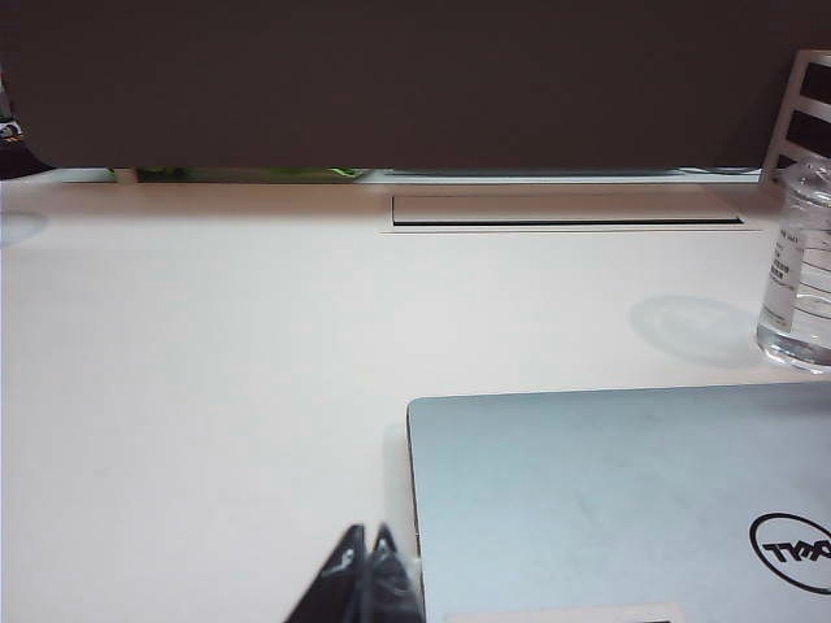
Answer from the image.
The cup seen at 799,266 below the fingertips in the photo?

No.

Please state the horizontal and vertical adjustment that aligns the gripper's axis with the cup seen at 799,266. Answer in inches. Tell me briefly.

Move the gripper 9in right and 3in down.

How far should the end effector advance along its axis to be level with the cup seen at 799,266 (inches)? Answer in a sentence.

The along-axis distance from the fingertips to the cup seen at 799,266 works out to 11in.

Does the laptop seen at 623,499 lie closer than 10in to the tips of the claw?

Yes.

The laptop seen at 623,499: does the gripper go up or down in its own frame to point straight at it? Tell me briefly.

You'd move down.

